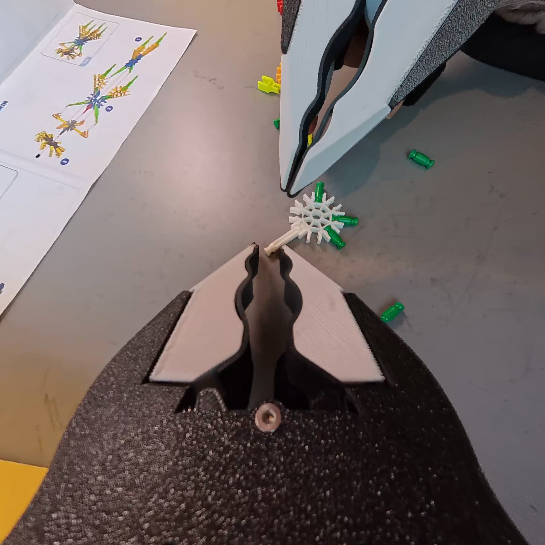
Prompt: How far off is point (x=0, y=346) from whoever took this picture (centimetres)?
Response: 14.8 centimetres.

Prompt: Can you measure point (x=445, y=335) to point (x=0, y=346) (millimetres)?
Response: 280 millimetres.

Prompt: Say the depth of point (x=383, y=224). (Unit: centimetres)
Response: 15.9 centimetres.

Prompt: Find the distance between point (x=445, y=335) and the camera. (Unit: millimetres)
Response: 137 millimetres.

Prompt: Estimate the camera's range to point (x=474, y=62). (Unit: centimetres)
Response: 19.6 centimetres.

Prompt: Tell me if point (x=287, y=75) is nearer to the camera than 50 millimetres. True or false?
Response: False.

